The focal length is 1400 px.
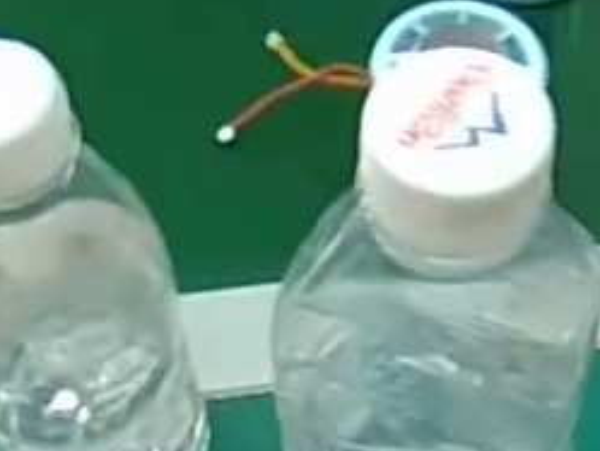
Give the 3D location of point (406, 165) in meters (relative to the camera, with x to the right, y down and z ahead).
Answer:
(0.017, -0.010, 0.221)

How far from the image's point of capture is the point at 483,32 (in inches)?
18.57

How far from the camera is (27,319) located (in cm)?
40.2

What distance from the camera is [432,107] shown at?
0.743ft

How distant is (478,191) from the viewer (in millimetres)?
220

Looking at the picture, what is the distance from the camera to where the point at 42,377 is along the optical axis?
41.7 centimetres

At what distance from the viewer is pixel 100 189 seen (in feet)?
1.088

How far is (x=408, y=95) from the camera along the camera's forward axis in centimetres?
22.7

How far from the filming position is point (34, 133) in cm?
29.6

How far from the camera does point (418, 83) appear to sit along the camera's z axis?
0.749ft

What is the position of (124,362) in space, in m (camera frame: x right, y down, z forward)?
(-0.052, 0.041, 0.427)

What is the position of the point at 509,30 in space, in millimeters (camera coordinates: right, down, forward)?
(71, -66, 469)
